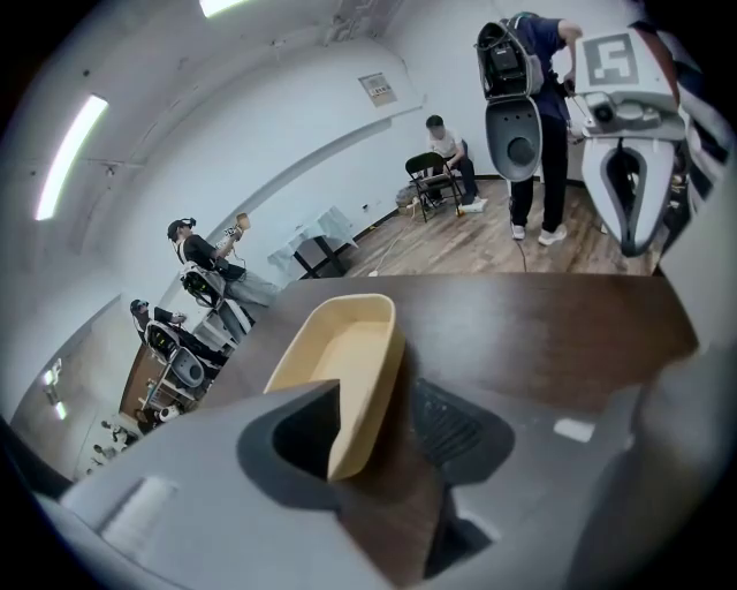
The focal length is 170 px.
Q1. I want to know how far the spot at pixel (229, 242) is from the container at pixel (346, 350). Use cm.
A1. 168

Q2. The spot at pixel (387, 418) from the spot at pixel (370, 258), distance? Use cm.
A2. 213

Q3. distance camera the container at pixel (346, 350)
Use cm.
A3. 21

